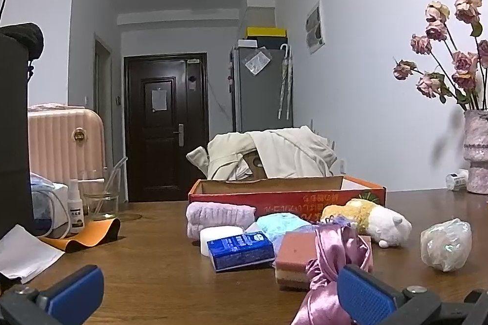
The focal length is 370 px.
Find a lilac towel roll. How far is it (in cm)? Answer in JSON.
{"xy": [202, 214], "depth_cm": 52.5}
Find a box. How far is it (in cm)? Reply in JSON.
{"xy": [303, 197], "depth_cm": 56.9}
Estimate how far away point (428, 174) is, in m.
1.292
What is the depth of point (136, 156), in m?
5.057
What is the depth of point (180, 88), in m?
5.007
